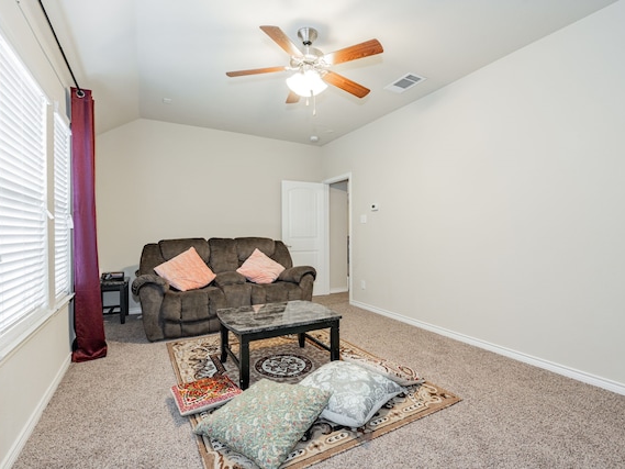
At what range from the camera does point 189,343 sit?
332 centimetres

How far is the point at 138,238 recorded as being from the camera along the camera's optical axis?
15.0 ft

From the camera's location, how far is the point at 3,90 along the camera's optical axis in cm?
171

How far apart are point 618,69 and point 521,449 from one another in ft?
8.25

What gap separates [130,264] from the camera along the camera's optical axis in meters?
4.51

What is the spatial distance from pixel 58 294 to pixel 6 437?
1.32 meters

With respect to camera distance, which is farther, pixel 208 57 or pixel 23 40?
pixel 208 57

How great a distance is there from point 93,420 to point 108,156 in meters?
3.50

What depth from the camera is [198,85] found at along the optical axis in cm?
351

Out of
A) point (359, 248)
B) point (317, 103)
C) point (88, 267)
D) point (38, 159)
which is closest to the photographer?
point (38, 159)

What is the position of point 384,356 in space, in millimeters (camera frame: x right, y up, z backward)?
(643, -1077, -2930)

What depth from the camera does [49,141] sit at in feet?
7.88

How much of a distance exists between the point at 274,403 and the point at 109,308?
3636 millimetres

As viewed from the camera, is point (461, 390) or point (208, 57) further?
point (208, 57)

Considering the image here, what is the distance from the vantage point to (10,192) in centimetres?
178

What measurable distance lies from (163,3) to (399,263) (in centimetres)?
343

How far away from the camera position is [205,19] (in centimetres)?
244

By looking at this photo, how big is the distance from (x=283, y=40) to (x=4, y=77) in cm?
150

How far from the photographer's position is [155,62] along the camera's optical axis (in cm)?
303

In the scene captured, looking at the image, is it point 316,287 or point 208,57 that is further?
point 316,287

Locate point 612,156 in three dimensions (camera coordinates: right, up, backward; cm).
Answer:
(209, 54, -226)

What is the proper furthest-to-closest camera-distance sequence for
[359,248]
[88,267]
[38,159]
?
1. [359,248]
2. [88,267]
3. [38,159]

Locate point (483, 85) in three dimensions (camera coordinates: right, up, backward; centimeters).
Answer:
(162, 141, -311)
